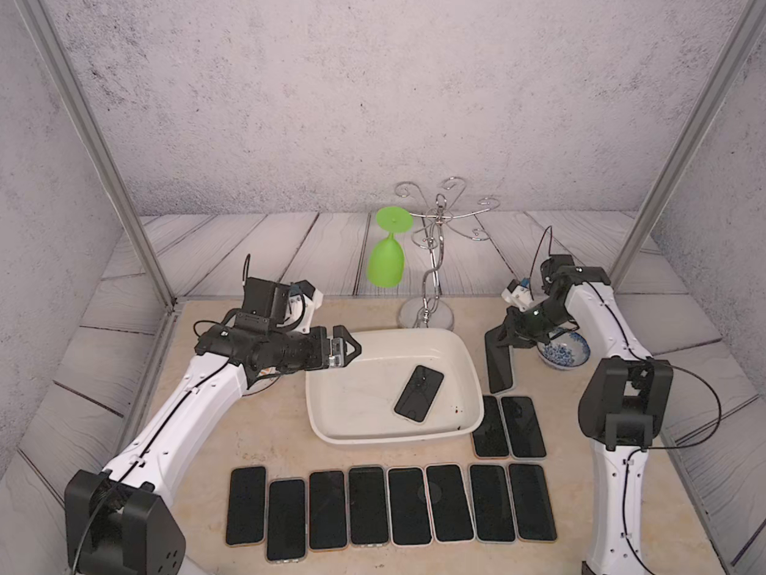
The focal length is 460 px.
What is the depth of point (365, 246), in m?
1.147
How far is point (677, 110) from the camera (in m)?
0.904
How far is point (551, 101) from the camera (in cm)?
89.4
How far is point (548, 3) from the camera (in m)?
0.774
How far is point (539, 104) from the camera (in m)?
0.896
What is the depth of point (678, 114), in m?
0.911
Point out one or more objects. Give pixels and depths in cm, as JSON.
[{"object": "pink case phone under stack", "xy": [423, 380], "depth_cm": 105.6}, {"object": "black phone", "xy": [286, 505], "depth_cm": 87.8}, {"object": "phone with purple clear case", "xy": [247, 485], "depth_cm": 90.1}, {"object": "silver wire glass rack", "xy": [445, 209], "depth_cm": 94.1}]
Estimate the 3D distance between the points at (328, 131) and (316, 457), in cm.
66.4
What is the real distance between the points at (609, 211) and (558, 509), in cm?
67.9
